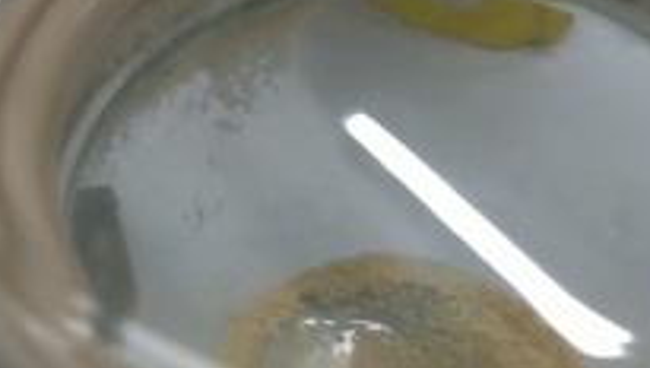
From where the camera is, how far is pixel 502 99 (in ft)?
0.59

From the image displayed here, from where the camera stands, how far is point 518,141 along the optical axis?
6.82 inches

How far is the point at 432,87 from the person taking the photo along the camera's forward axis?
0.18 metres

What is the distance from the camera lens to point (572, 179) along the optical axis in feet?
0.55

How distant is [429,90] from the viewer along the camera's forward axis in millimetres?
183
